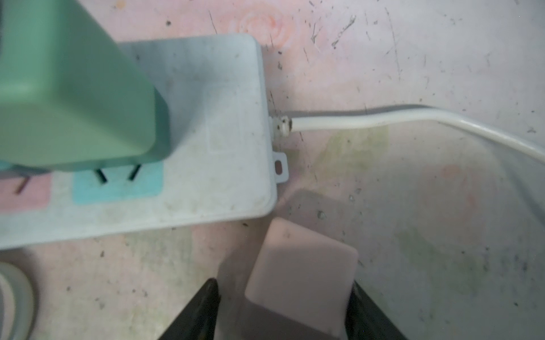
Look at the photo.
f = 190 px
**Question:** After rotating the image 360 degrees, is the green plug at x=74, y=88 on the right or left of the pink plug at x=301, y=271?
**Answer:** left

**Question:** Someone behind the camera has a finger on the pink plug at x=301, y=271. Should I tell them to slide it left or right to reach the green plug at x=74, y=88?
**Answer:** left

